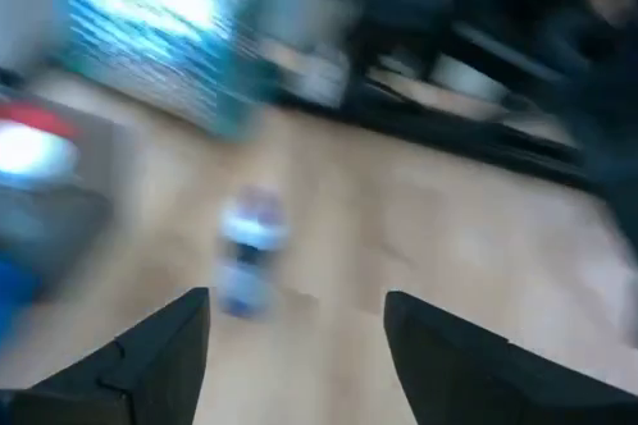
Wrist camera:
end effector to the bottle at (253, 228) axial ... 14.9 centimeters
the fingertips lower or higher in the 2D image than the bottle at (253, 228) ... Lower
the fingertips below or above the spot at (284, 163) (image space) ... Below
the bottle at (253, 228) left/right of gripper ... Left
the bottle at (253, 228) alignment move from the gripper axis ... 1.6 centimeters left; 3.0 centimeters down
